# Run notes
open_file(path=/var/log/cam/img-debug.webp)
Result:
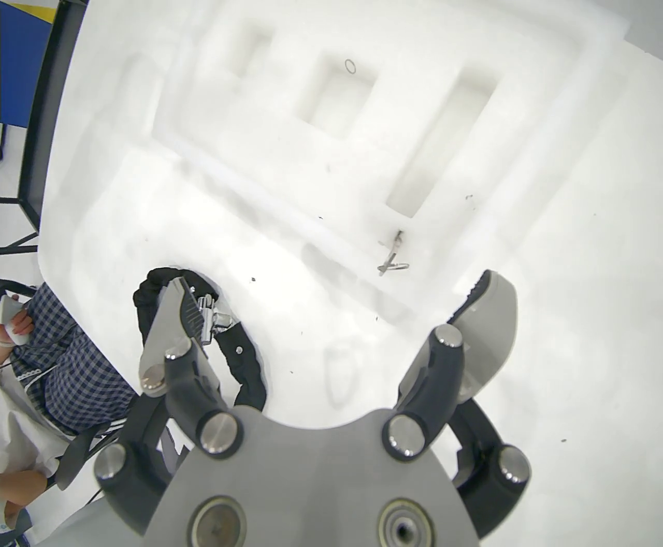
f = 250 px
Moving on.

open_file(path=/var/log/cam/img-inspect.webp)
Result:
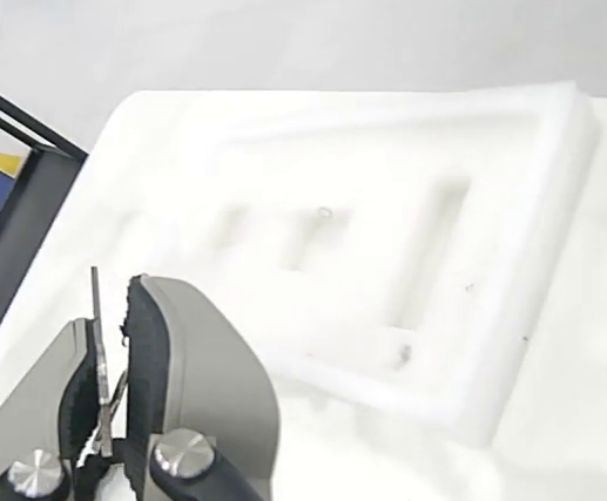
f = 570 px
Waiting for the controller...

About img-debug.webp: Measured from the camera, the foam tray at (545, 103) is 13 centimeters away.
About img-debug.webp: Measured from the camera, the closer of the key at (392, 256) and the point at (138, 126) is the key at (392, 256).
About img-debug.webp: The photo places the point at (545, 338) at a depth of 17 centimeters.
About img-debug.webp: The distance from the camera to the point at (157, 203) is 30 centimeters.
